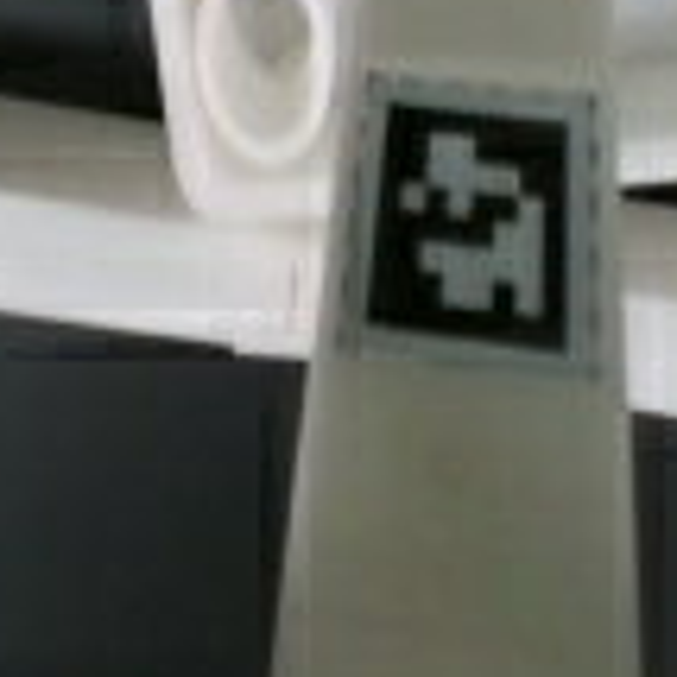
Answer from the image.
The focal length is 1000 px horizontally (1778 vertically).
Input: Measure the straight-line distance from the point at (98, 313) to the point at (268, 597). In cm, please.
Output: About 9.8 centimetres.
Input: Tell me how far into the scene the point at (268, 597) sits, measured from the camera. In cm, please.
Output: About 33.6 centimetres.
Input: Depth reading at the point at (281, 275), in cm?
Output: About 25.9 centimetres.
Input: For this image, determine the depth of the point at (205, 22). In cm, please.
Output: About 24.4 centimetres.
